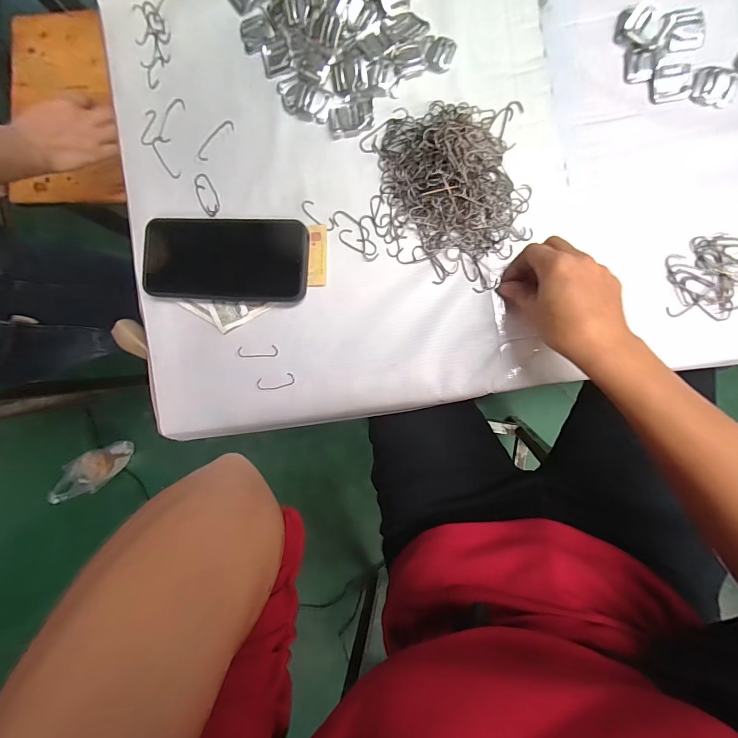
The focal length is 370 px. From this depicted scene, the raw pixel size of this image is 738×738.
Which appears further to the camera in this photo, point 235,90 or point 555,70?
point 235,90

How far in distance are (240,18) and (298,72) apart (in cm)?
9.2

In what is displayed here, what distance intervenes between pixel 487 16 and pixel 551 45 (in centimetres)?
6.7

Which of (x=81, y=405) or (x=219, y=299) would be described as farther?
(x=81, y=405)

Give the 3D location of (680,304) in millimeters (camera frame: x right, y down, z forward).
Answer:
(285, -59, 323)

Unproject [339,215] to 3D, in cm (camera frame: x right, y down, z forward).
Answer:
(-2.9, -15.6, 36.8)

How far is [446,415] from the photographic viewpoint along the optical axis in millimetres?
428

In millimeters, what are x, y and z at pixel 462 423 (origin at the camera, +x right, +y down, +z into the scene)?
(111, 64, 430)

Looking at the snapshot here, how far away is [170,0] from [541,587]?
0.684 m

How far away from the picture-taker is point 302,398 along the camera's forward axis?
376 millimetres

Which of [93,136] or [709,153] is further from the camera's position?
[93,136]

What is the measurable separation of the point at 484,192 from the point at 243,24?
12.31 inches

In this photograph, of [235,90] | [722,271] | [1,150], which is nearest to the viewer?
[722,271]

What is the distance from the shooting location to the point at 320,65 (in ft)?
1.185

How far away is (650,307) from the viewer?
12.87 inches

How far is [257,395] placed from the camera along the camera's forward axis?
388 millimetres

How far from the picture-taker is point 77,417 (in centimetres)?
129.4

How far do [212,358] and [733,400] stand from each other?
1.365 metres

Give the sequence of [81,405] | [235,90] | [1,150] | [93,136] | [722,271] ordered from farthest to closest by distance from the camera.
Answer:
[81,405]
[93,136]
[1,150]
[235,90]
[722,271]

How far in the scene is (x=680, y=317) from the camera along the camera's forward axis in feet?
1.064

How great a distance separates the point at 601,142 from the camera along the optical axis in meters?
0.328

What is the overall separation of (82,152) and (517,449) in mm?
1058

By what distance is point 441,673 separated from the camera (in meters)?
0.206
